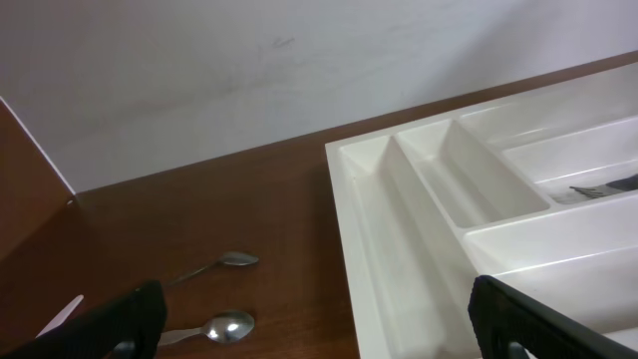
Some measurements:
Query: If the photo were flipped horizontally, which side would the white container at x=460, y=205 be on, right or left?
Result: left
Query: Would a person facing the camera need to reach to their left to get the white container at x=460, y=205?
Result: yes
